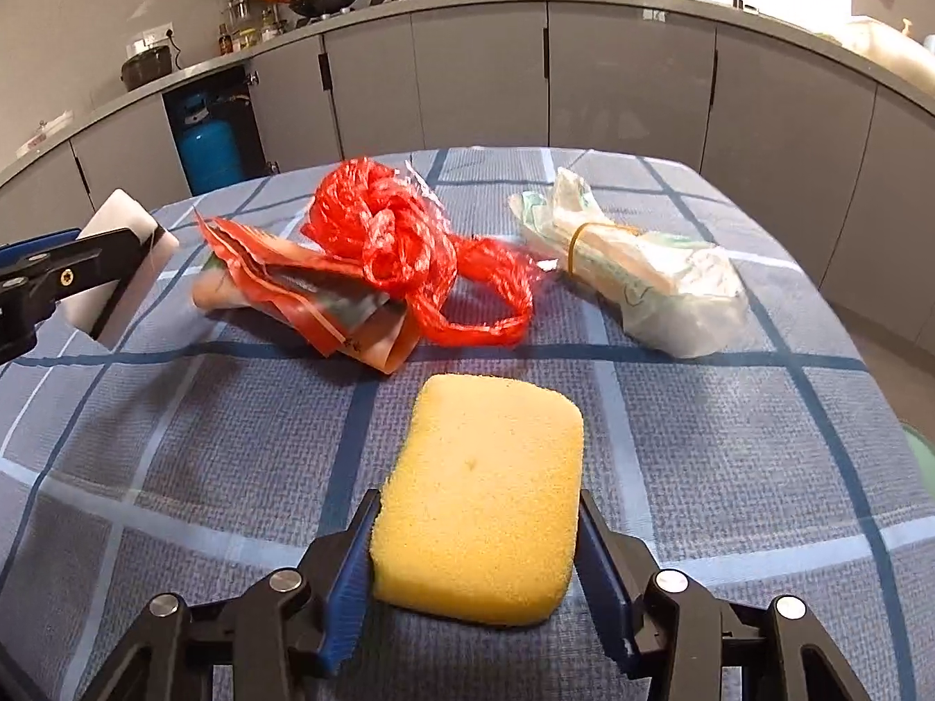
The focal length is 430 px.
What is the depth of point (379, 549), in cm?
9.8
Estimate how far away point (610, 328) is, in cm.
20.1
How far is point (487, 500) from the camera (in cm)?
10.5
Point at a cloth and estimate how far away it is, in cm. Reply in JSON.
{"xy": [186, 462], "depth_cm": 15.8}
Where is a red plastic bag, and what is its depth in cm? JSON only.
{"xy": [367, 215], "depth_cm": 17.7}
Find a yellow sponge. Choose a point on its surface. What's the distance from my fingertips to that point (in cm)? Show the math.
Where the fingertips would meet: pixel (477, 512), depth ≈ 12.9 cm
Yellow sponge: pixel (474, 531), depth ≈ 10.0 cm
Forward = object depth − fingertip depth = 10.0 − 12.9 = -2.9 cm
Right of the fingertips ≈ -0.1 cm
Down from the fingertips ≈ -0.4 cm
Total distance = √(forward² + right² + down²) = √((-2.9)² + (-0.1)² + (-0.4)²) = 2.9 cm
